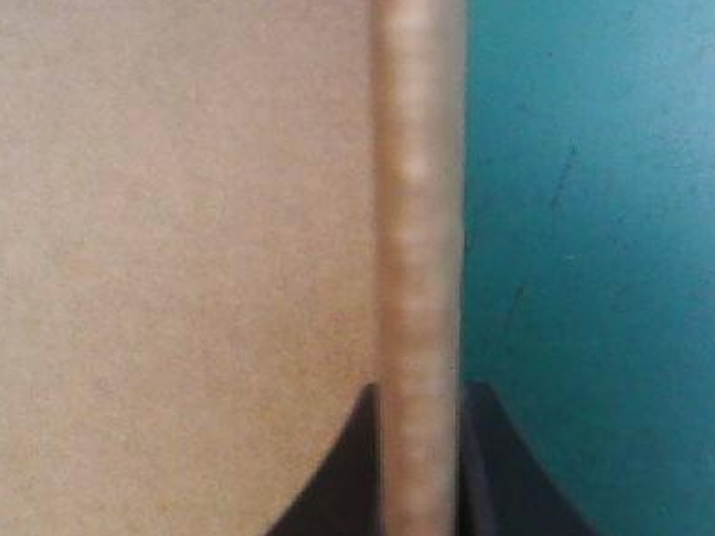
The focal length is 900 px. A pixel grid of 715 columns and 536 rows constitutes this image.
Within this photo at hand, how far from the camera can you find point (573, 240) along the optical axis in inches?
12.90

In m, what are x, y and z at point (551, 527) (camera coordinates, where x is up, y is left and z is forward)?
(-0.024, -0.018, 0.085)

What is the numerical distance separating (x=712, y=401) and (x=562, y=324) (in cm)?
5.7

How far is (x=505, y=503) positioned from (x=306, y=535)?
0.020 m

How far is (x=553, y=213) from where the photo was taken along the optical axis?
332 millimetres

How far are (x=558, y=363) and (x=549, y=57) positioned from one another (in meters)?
0.116

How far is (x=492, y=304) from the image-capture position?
339 millimetres

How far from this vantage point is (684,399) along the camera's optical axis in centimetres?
30.6

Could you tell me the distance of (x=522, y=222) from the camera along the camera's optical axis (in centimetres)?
33.7

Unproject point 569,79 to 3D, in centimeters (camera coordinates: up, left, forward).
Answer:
(7.1, -8.0, 33.4)

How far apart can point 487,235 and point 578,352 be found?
0.183 ft

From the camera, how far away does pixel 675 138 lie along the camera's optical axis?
315mm

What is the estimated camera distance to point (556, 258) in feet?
1.082

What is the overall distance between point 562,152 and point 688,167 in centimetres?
4.6

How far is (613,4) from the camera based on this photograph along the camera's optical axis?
0.329 m

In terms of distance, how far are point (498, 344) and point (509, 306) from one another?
15mm

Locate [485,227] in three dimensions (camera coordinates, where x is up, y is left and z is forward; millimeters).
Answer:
(15, -49, 343)

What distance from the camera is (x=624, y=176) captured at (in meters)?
0.321
